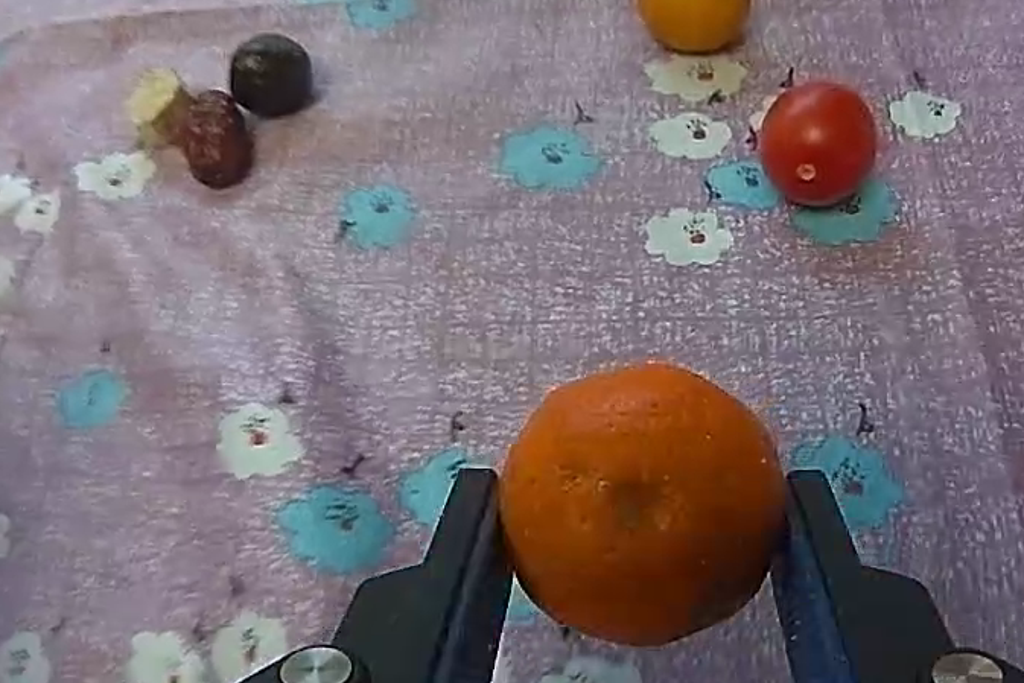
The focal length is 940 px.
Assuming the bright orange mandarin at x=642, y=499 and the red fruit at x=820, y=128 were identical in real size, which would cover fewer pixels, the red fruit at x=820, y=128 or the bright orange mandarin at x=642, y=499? The red fruit.
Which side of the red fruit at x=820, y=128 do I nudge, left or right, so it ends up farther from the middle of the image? Left.
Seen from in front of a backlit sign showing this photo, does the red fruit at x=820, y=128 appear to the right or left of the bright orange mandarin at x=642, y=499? Right.
